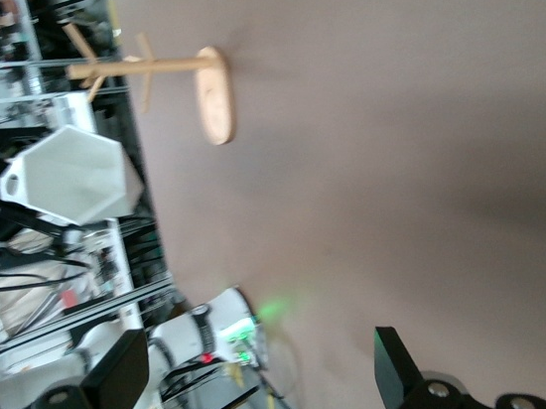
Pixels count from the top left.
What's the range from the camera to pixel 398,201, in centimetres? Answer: About 51.8 cm
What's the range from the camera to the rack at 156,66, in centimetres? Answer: About 70.8 cm
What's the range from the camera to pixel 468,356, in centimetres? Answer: About 48.9 cm
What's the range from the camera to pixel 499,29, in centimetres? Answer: About 35.9 cm
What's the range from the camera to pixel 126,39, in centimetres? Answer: About 133.1 cm
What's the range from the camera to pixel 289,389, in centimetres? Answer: About 97.1 cm
